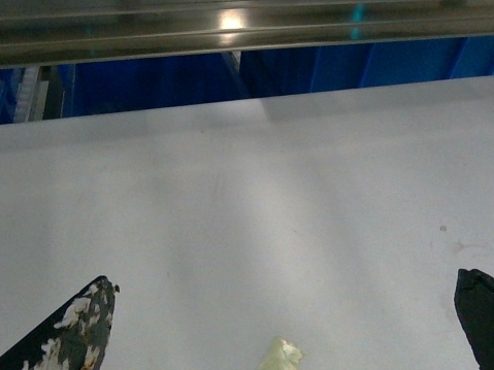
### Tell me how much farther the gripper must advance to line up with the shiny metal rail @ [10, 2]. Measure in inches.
around 7.8 inches

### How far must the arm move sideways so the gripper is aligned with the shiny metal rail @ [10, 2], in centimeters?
15.2 centimeters to the left

